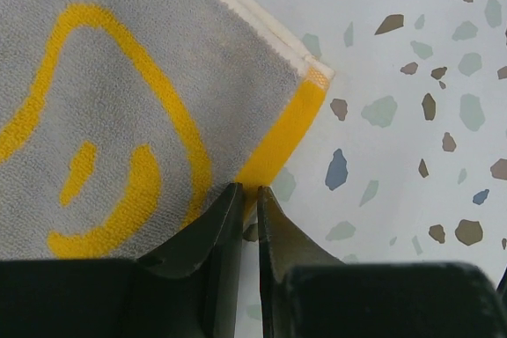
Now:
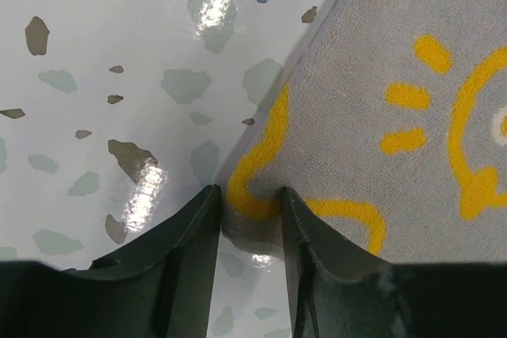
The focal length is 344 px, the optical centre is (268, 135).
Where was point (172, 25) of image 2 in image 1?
out of view
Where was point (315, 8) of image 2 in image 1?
out of view
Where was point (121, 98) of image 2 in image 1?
out of view
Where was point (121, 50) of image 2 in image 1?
out of view
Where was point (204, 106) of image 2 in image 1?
out of view
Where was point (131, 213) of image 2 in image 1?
out of view
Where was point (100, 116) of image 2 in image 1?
out of view
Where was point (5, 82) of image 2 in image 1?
out of view
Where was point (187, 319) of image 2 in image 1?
on the gripper
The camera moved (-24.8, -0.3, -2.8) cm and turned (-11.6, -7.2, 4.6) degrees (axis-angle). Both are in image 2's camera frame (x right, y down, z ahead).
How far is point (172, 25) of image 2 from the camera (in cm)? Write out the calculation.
Match in image 1: out of view, so can't triangulate
Depth by eye ≈ 13.4 cm
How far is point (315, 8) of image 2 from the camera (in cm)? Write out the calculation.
Match in image 1: out of view, so can't triangulate
Depth by eye ≈ 14.0 cm
